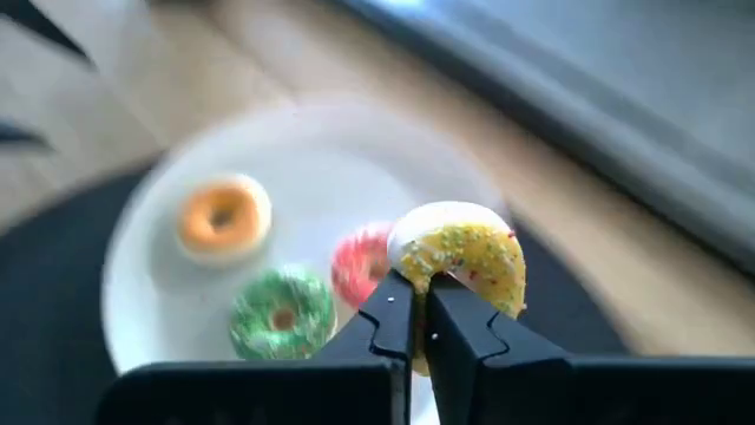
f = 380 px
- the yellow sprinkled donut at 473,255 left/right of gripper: right
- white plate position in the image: 155,236
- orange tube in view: false
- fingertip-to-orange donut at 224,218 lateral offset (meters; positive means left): 0.095
